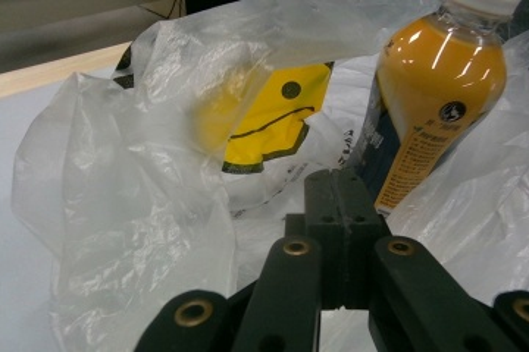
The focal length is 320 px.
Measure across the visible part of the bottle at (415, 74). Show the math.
Real size ≈ 5.3 cm
Endpoints: (386, 47), (469, 125)
Apparent size = √((469 - 386)² + (125 - 47)²) = 114 px
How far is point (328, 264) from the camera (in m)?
0.079
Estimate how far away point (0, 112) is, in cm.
25.0
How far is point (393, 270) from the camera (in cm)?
6.4
